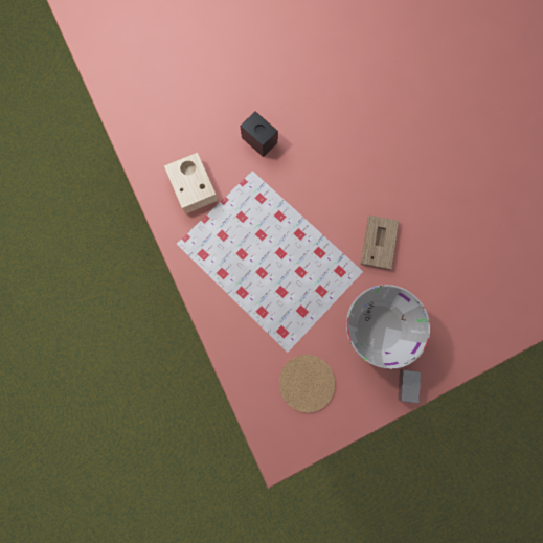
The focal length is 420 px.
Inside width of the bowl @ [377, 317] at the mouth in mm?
137 mm.
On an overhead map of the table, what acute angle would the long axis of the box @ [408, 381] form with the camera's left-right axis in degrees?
83°.
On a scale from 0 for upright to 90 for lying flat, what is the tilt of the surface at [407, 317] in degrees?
36°.
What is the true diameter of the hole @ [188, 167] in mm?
31 mm.
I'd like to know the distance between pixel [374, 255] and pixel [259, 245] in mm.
219 mm.
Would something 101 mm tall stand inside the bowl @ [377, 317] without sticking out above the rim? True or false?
False.
